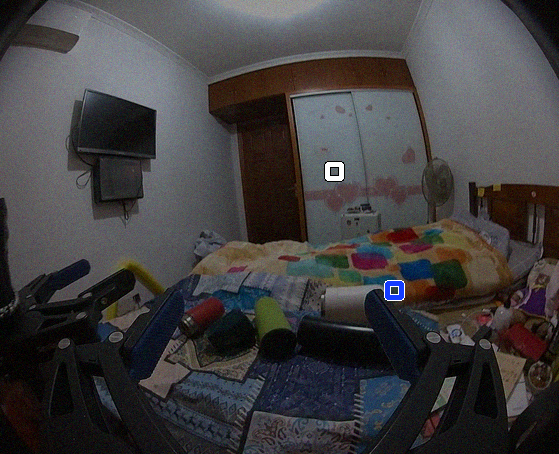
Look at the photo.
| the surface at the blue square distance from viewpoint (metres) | 0.668 |
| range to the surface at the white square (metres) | 2.174 |
